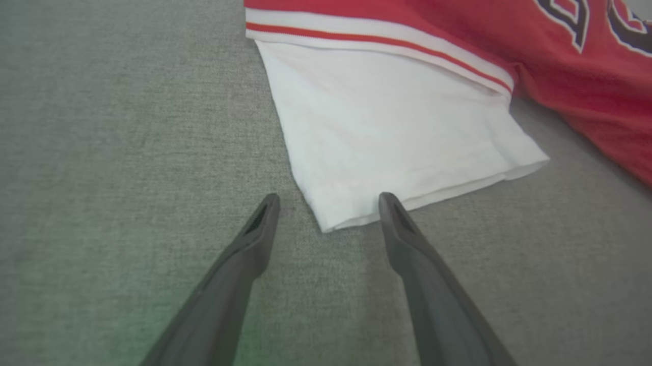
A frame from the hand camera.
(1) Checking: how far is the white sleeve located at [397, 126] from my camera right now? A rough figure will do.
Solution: approximately 13 cm
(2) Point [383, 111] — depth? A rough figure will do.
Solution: approximately 13 cm
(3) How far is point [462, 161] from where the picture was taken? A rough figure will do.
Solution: approximately 13 cm
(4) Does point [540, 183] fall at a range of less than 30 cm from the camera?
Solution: yes
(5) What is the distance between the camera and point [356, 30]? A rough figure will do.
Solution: approximately 14 cm
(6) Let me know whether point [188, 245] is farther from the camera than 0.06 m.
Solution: yes
